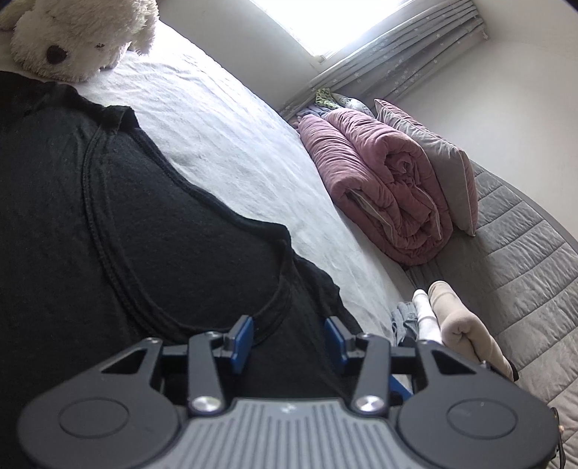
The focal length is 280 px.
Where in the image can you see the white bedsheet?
(225,118)

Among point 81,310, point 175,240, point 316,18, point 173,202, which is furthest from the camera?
point 316,18

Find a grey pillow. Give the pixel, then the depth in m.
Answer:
(436, 158), 0.759 m

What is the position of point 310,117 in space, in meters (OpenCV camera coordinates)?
(0.091, -0.497, 1.110)

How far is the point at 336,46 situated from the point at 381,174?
187.0cm

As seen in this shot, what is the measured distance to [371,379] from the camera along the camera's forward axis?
6.8 cm

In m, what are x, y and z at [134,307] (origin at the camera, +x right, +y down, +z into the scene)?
(-0.068, 0.031, 0.106)

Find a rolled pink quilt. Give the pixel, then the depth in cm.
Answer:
(381, 184), 75.7 cm

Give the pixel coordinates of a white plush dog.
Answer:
(75, 35)

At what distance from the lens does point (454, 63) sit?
6.184 feet

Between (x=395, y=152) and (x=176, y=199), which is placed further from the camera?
(x=395, y=152)

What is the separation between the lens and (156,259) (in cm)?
13.5

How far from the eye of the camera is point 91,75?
0.592 ft

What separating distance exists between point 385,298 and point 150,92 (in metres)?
0.499

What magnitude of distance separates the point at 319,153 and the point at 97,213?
2.724 feet

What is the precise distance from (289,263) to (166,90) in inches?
11.61

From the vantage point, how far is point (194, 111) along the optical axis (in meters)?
0.352

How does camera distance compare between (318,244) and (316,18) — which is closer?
(318,244)

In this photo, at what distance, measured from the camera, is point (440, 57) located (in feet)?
6.052

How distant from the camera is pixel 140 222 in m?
0.141

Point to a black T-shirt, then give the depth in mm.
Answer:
(104,218), 119 mm

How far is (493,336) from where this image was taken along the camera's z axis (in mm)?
620
